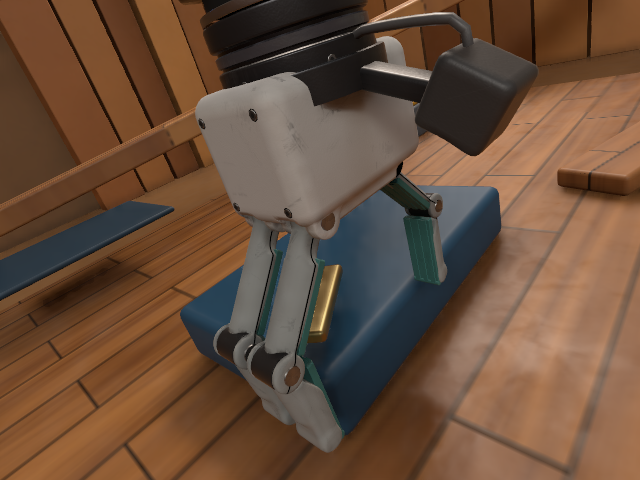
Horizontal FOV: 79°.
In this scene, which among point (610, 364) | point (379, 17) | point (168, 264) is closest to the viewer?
point (610, 364)

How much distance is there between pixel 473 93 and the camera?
0.11 m

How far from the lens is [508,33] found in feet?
5.32

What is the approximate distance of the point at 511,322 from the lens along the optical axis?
0.27 meters

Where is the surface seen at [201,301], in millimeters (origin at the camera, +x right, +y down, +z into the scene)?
(-97, 51, 318)

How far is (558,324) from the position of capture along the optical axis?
260 millimetres

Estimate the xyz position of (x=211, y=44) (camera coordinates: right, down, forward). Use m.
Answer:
(-0.039, -0.070, 0.139)

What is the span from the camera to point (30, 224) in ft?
4.56

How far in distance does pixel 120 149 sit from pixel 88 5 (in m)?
0.96

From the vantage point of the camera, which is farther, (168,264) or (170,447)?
(168,264)

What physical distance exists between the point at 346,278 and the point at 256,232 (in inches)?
5.25

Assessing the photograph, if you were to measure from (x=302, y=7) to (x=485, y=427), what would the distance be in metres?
0.22

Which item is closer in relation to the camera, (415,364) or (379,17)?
(415,364)

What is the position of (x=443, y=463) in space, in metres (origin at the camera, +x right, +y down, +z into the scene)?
(0.064, 0.116, 0.201)

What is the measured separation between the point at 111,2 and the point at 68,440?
5.146 ft

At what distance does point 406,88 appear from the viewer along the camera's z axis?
0.12 m

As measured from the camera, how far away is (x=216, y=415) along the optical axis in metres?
0.27

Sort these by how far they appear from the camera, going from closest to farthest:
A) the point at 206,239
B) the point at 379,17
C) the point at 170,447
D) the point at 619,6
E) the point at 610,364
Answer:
the point at 610,364, the point at 170,447, the point at 206,239, the point at 379,17, the point at 619,6

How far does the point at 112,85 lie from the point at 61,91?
0.558ft

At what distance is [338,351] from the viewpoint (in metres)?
0.22

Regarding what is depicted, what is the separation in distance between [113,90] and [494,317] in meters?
1.56

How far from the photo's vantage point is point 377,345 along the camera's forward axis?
0.23 metres

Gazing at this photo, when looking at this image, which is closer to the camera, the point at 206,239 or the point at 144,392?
the point at 144,392
